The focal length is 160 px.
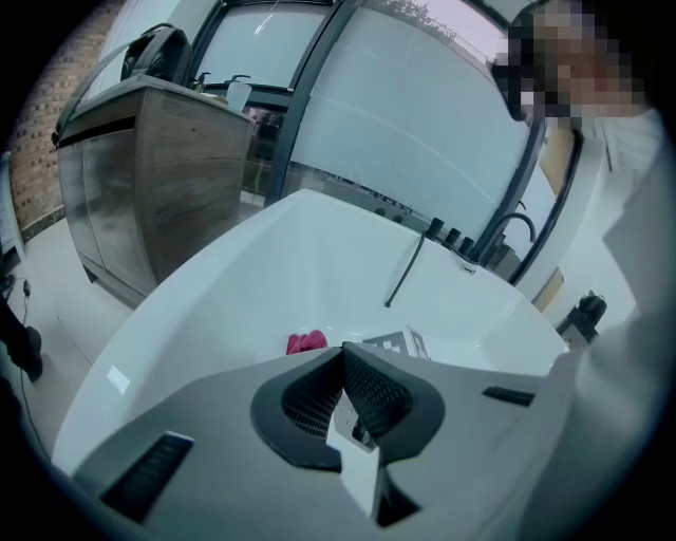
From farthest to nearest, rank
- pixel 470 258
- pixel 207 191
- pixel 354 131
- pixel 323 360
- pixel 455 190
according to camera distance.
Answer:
pixel 455 190
pixel 354 131
pixel 470 258
pixel 207 191
pixel 323 360

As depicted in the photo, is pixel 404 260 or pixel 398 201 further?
pixel 398 201

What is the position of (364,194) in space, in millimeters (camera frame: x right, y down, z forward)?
(157, -432, 860)

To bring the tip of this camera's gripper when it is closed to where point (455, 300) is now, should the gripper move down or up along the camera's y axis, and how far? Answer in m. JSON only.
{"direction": "down", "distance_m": 0.078}

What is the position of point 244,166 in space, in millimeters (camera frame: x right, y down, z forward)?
(-342, -382, 478)

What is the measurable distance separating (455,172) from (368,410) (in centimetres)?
118.9

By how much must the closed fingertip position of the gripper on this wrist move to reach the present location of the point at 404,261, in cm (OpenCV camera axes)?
(21.1, -8.1, 39.3)

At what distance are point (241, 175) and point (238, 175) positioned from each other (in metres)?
0.024

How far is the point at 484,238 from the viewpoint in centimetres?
96.7

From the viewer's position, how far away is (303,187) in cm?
83.7

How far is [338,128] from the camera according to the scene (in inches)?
25.93

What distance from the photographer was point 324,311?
547mm

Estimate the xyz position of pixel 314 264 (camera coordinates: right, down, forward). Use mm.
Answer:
(-69, -16, 471)

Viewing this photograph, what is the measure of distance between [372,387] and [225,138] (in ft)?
1.935

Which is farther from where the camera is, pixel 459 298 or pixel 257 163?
pixel 257 163

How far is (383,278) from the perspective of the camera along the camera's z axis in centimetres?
52.2

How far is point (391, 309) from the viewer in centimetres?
57.5

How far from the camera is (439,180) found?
0.786 meters

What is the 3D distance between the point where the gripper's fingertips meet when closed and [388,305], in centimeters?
48.2

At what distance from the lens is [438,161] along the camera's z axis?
72.6cm

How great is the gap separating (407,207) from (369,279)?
0.642 metres

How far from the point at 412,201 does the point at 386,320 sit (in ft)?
2.362

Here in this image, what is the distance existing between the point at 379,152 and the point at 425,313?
82.5cm

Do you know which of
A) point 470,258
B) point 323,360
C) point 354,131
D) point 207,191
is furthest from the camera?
point 354,131

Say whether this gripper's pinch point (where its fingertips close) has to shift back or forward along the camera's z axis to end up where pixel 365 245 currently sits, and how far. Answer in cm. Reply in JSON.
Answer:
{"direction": "forward", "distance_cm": 36.6}

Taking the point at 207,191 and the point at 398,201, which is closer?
the point at 207,191

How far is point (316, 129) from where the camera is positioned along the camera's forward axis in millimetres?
661
